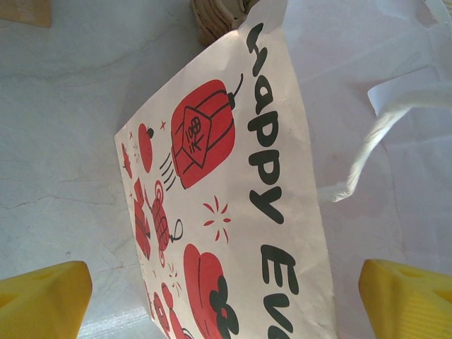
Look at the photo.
**In the gripper's own coordinates, how far up or down is the white bag handle from its approach axis? Use a full sentence.**
In the gripper's own frame, the white bag handle's up/down displacement from the approach line is 1.7 inches up.

**How far is the white bag handle from me, looking through this camera? Use a full sentence.**
The white bag handle has a depth from the camera of 5.8 inches.

**can u tell if the white bag handle is left or right of gripper
Use a full sentence.**
To bring the tool in line with the white bag handle, nudge it right.

